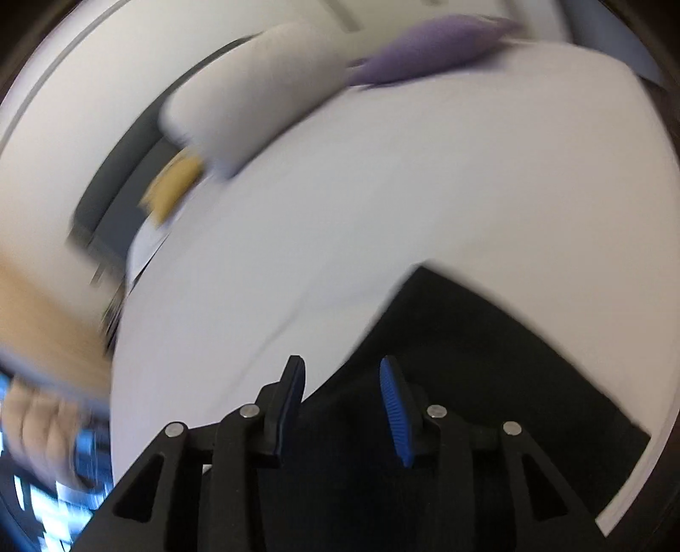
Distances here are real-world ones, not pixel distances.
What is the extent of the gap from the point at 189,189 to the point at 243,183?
2.862 feet

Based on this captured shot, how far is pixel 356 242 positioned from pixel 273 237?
141mm

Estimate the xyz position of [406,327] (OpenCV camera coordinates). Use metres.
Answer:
(0.040, 0.019, 0.155)

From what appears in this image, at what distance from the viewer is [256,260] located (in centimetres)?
32.0

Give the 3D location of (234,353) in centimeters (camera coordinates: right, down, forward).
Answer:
(-10.8, 5.8, 24.6)

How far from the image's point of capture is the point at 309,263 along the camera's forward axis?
9.85 inches

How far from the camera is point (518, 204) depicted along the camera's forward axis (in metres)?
0.15

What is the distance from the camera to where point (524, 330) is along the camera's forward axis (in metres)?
0.11

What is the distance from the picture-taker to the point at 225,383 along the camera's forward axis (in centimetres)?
23.0

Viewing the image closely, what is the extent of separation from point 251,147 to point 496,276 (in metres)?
0.90

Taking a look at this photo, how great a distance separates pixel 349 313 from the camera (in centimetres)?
19.1

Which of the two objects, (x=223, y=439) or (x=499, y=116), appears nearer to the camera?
(x=223, y=439)

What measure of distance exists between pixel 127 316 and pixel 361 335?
114.4 cm

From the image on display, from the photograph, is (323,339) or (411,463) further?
(323,339)

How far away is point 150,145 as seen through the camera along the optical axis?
1.26 m

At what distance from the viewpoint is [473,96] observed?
266 millimetres

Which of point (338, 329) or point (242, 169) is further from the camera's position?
point (242, 169)

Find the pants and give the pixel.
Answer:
[468,361]
